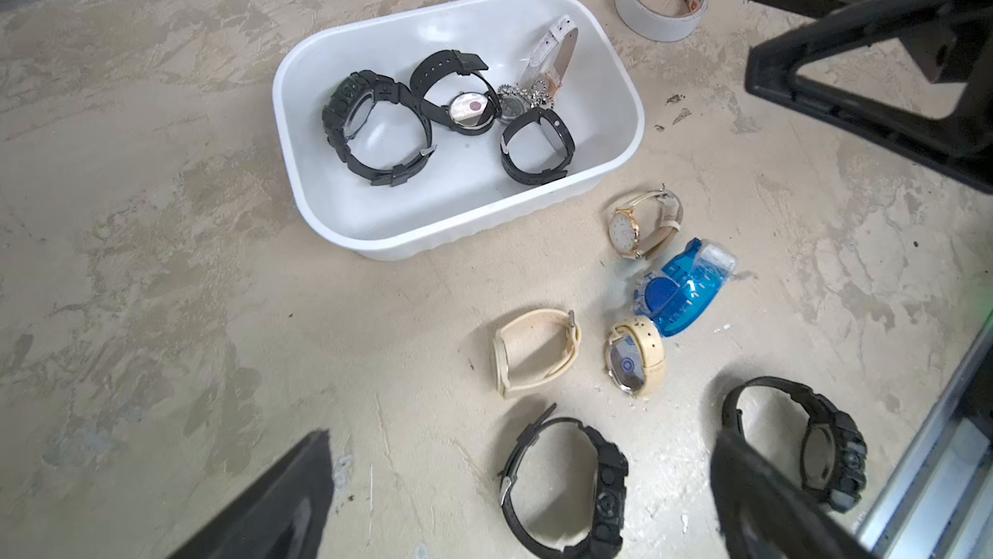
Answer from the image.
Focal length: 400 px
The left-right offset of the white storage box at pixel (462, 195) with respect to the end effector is 2 in left.
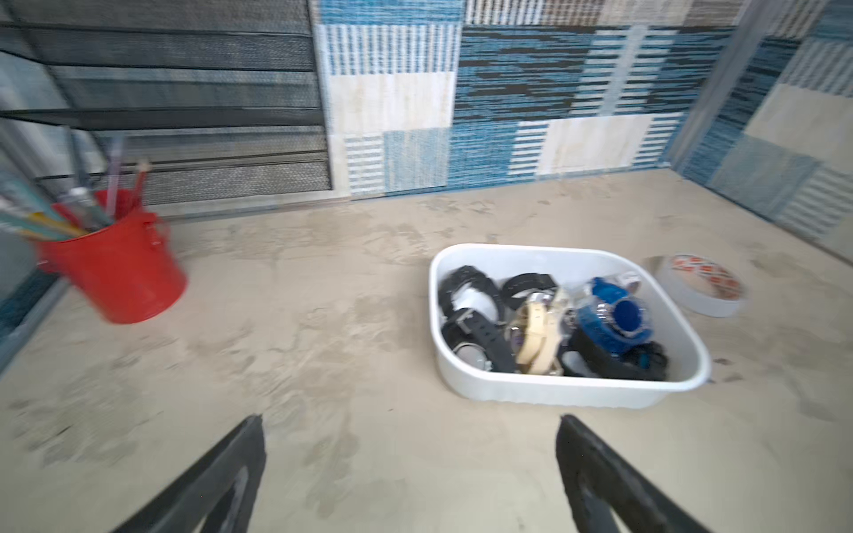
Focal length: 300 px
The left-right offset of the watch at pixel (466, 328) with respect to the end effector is 2 in right.
